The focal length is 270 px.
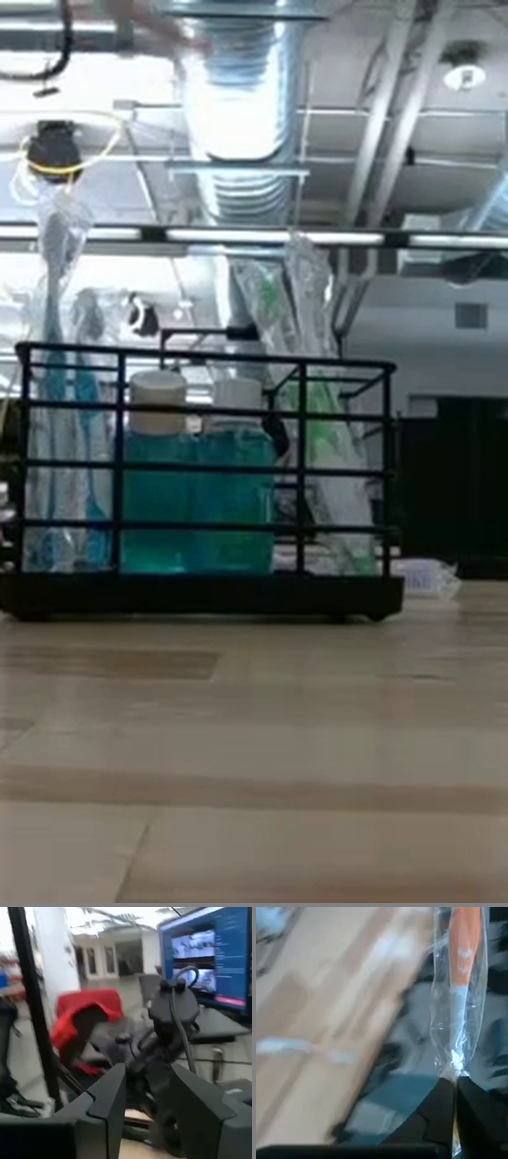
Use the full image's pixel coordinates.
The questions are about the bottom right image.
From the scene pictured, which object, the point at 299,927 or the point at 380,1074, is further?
the point at 380,1074

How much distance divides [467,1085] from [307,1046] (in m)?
0.34

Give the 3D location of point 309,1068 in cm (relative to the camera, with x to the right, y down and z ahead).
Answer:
(-10.2, 5.1, 41.2)

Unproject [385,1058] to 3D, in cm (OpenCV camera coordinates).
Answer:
(0.9, 5.1, 53.2)

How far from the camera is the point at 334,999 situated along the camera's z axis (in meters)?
0.44

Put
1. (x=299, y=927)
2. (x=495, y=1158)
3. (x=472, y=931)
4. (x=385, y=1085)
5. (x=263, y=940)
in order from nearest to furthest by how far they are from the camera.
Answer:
1. (x=495, y=1158)
2. (x=472, y=931)
3. (x=263, y=940)
4. (x=299, y=927)
5. (x=385, y=1085)

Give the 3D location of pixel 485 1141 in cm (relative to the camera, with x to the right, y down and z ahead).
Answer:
(2.5, 2.7, 6.2)

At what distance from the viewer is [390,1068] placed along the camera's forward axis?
1.728 feet

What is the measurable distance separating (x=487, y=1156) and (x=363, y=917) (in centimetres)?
46.9

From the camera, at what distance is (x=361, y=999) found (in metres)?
0.49

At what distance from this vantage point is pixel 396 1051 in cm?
54.0

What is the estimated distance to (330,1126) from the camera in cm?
45.6

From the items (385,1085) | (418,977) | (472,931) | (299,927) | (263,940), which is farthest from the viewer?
(418,977)

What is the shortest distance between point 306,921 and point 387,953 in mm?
181

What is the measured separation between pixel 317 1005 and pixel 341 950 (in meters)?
0.10

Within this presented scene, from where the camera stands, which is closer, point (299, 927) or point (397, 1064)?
point (299, 927)

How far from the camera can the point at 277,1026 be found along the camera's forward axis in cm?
36.8

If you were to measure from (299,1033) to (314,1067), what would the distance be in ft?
0.19

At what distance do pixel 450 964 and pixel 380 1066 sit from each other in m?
0.45

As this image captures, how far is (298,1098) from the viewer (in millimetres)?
403

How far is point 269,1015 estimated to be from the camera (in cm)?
35.8

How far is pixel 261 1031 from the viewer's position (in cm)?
35.1

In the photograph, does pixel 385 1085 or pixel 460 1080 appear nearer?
pixel 460 1080
